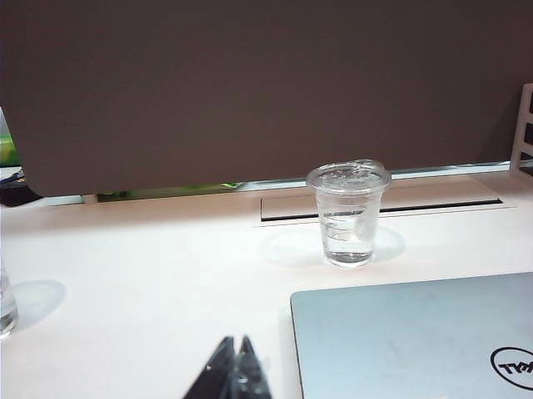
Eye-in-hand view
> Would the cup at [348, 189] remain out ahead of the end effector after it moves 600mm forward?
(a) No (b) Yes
(a)
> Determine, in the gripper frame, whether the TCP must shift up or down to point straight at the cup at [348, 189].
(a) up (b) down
(b)
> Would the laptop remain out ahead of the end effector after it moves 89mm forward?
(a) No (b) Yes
(b)
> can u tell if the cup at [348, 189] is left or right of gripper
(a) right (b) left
(a)
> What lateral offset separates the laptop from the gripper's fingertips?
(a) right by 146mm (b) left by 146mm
(a)
